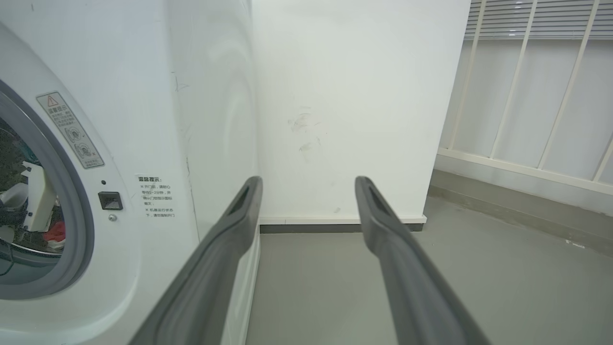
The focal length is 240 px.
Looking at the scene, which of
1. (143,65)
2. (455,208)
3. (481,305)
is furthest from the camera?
(455,208)

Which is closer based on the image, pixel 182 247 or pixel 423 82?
pixel 182 247

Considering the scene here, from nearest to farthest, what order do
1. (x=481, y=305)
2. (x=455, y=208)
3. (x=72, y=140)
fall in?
(x=72, y=140) < (x=481, y=305) < (x=455, y=208)

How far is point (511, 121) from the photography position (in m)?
1.250

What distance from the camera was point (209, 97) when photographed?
0.300 metres

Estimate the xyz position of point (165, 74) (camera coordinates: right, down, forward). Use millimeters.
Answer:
(-121, -83, 204)

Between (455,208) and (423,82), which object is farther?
(455,208)

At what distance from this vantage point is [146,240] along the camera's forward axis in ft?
0.863

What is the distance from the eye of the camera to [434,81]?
0.815m

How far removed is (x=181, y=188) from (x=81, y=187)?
0.129m

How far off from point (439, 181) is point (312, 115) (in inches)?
39.58

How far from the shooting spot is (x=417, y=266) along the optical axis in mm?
68

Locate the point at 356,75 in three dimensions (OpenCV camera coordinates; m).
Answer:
(0.177, -0.322, 0.807)

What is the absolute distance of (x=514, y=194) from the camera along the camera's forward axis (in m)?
1.303

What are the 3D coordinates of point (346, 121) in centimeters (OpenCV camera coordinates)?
(15.3, -17.4, 85.9)

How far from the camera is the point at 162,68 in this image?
0.202 metres

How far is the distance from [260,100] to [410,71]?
1.730 feet

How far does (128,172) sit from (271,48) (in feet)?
2.223

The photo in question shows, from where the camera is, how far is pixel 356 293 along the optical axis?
28.79 inches

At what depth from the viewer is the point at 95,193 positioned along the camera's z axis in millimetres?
262

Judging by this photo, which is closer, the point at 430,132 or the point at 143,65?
the point at 143,65

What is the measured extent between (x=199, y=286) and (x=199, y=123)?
24.0 cm

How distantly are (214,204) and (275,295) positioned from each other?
52.5 cm
